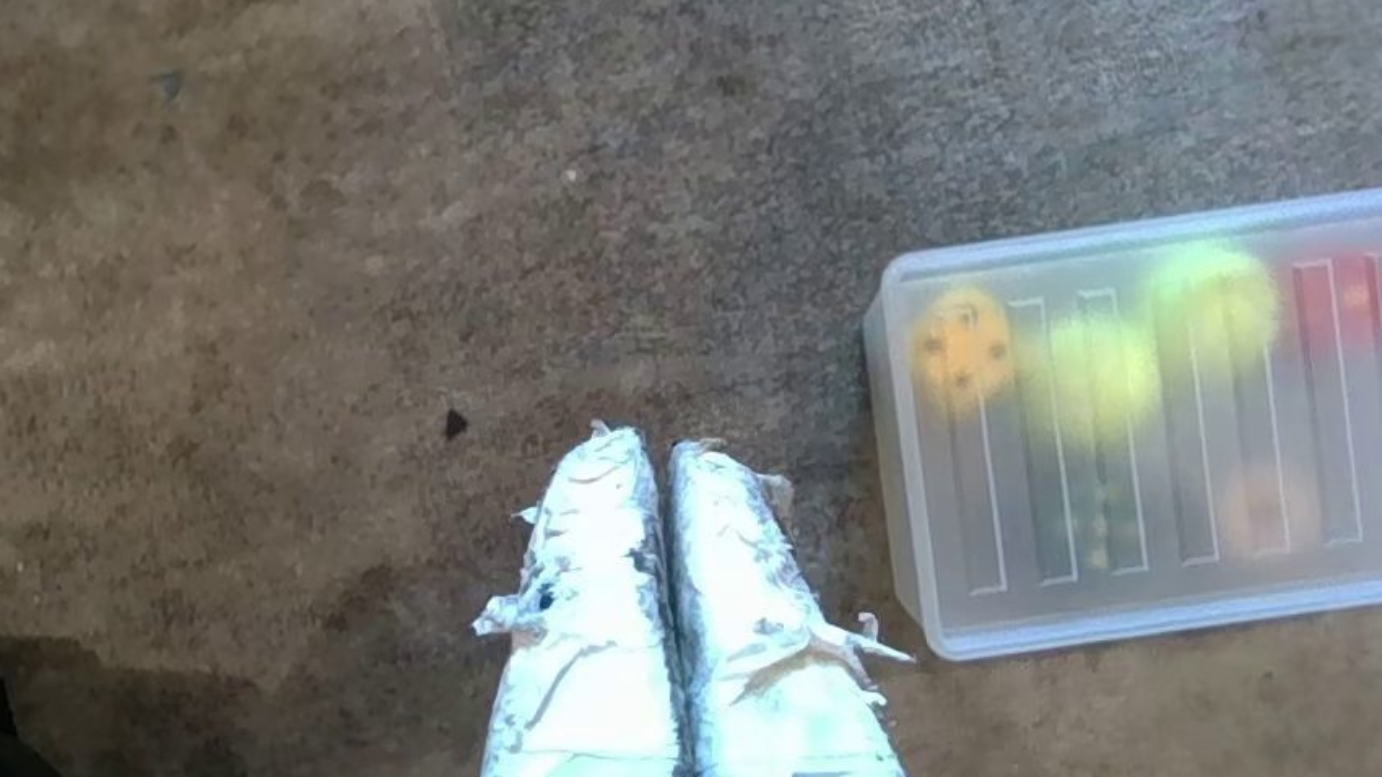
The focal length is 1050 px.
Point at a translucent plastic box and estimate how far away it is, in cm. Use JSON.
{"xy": [1194, 392], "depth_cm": 49.0}
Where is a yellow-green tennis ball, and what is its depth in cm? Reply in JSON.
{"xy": [1208, 286], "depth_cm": 48.6}
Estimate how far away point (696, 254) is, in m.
0.545
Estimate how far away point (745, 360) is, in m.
0.547
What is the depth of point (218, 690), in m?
0.562
